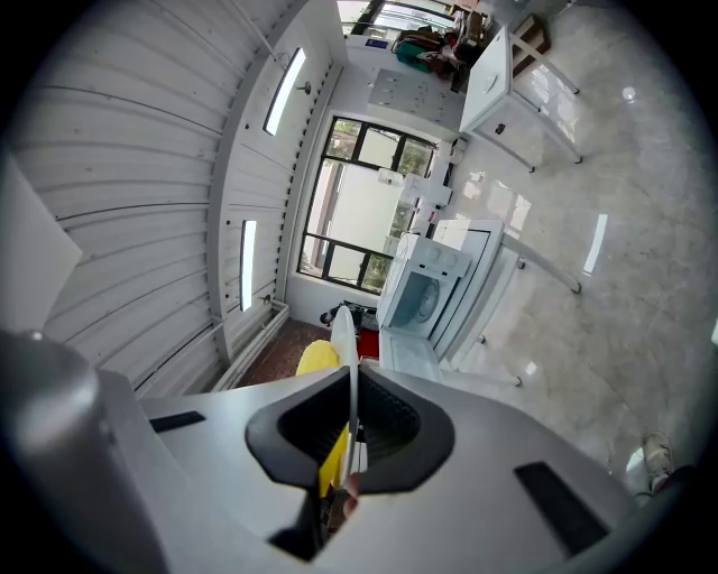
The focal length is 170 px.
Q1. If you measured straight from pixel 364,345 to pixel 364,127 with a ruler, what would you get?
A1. 4.46 m

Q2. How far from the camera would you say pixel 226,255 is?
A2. 1.87 m

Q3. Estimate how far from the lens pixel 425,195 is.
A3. 2.61 m

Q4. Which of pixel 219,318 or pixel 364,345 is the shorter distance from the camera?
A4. Pixel 219,318

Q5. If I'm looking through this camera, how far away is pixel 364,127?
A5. 2.76 m

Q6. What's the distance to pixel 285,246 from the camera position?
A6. 3.35 m

